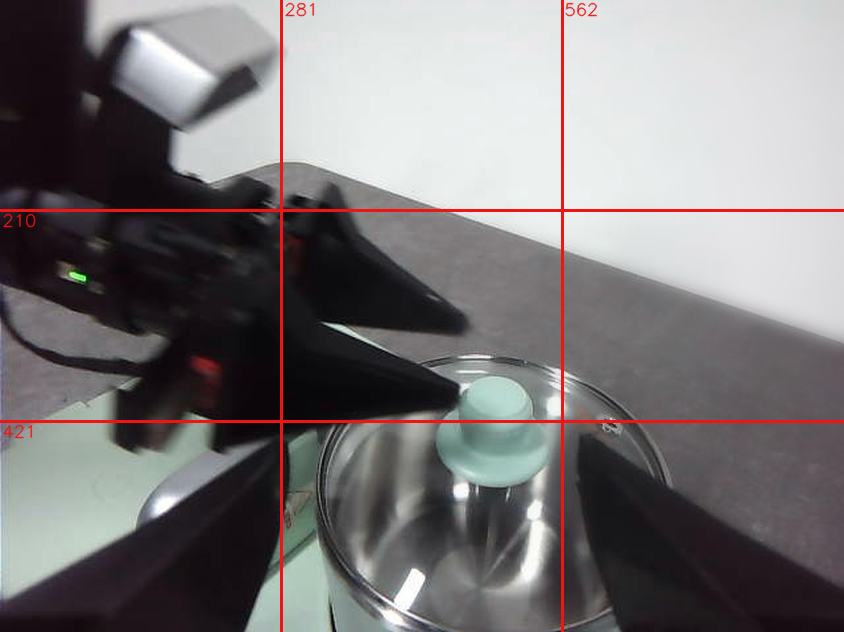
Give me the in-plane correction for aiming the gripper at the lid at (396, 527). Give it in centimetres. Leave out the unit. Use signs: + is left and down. (1.9, 13.8)
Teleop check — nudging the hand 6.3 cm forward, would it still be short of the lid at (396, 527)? yes
